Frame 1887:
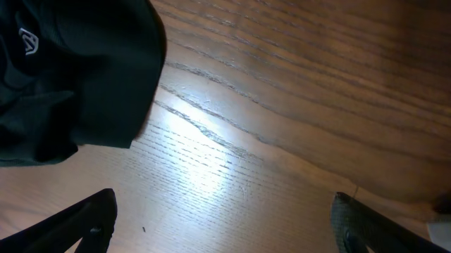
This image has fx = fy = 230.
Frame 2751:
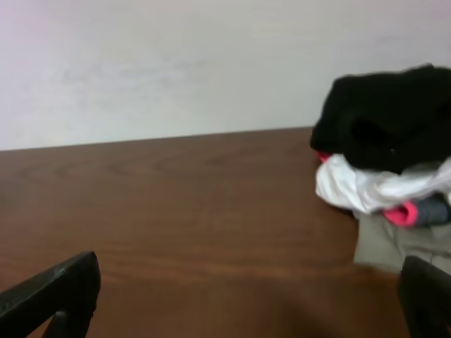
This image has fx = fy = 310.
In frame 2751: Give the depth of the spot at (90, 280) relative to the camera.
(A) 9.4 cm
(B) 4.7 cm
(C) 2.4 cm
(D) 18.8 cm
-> A
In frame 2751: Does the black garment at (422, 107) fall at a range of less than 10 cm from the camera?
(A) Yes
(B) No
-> B
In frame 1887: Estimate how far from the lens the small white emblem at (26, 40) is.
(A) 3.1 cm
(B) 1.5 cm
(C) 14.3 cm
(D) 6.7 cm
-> C
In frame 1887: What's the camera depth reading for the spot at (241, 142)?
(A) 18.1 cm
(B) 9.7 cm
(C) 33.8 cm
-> A
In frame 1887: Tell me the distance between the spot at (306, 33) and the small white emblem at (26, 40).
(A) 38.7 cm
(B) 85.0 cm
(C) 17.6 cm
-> C
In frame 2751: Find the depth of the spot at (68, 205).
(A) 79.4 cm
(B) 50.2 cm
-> B
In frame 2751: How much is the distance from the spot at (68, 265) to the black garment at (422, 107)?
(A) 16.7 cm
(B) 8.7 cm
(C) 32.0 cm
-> C
